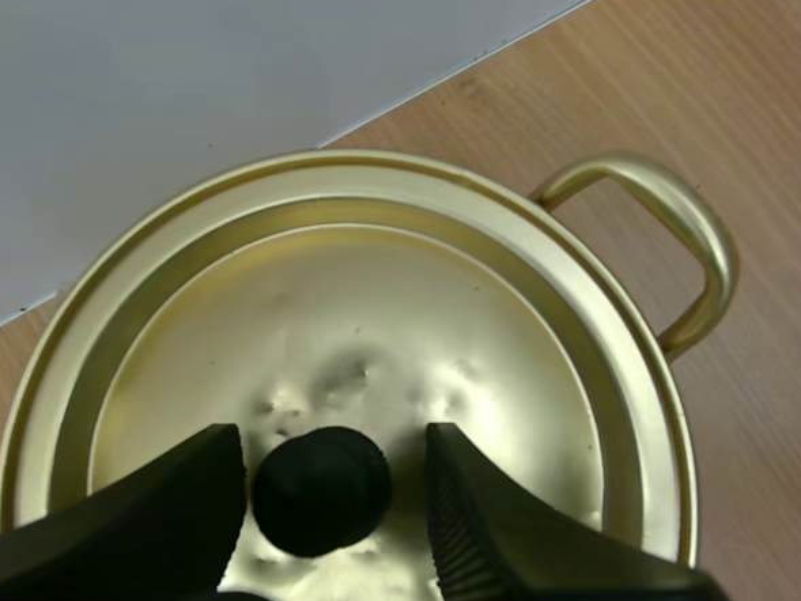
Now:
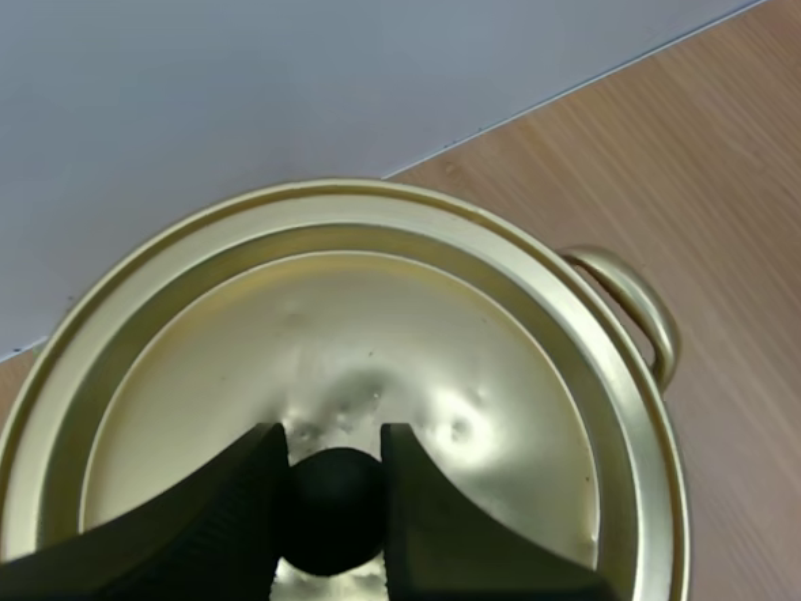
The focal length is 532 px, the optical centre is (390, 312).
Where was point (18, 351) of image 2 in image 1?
[24, 310]
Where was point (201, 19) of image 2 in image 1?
out of view
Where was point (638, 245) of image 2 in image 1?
[690, 163]
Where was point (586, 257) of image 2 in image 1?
[625, 163]
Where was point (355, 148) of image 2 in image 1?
[361, 71]
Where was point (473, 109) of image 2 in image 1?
[494, 16]
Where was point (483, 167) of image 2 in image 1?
[508, 85]
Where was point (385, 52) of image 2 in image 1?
out of view
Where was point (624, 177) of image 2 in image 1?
[674, 85]
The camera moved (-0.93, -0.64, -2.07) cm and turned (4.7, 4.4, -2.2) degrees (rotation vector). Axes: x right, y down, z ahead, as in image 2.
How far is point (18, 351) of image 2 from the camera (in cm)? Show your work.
Same point in image 1: (24, 310)
Lens distortion: small
With the camera's turn undone = (24, 310) rotated by (-4.7, -4.4, 2.2) degrees = (-41, 339)
Parallax in x = -41 - 18 = -59 px
Pixels from centre = -41 - 390 = -431 px
Depth = (focal length * move right - pixels from centre * move ahead) / parallax = (532 * (-0.93) - (-431) * (-2.07)) / (-59) = (-494.76 - 892.17) / (-59) = -1386.93 / (-59) = 23.5 cm
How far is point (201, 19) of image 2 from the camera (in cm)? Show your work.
Same point in image 1: out of view, so can't triangulate
Estimated depth: about 17.5 cm
